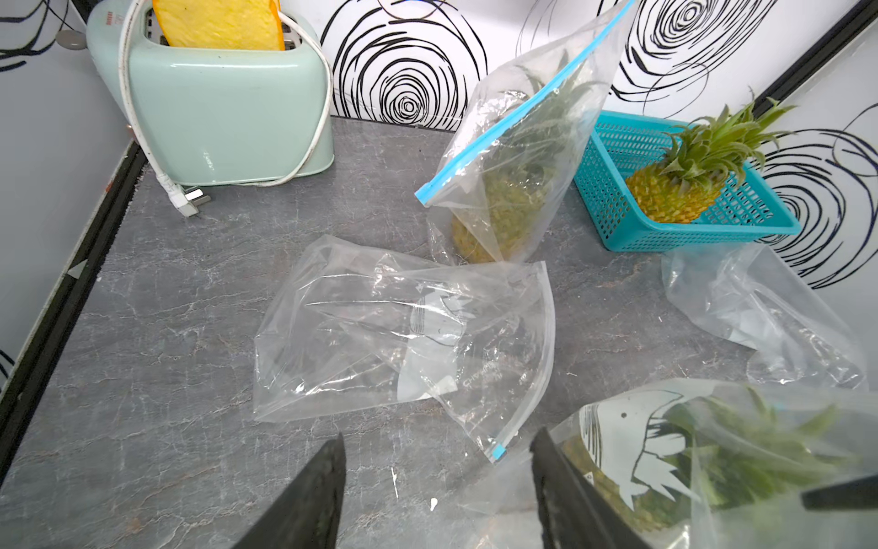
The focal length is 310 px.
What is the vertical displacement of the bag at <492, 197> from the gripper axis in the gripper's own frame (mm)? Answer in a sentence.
The bag at <492, 197> is 11 millimetres up.

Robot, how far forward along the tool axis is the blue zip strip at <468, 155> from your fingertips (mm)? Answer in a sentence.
That'd be 204 millimetres.

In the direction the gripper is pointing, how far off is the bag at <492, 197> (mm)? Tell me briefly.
About 268 millimetres.

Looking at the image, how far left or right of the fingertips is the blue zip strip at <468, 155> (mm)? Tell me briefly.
Approximately 26 millimetres right.

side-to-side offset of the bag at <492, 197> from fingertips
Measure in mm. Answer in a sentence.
It comes to 60 millimetres right.

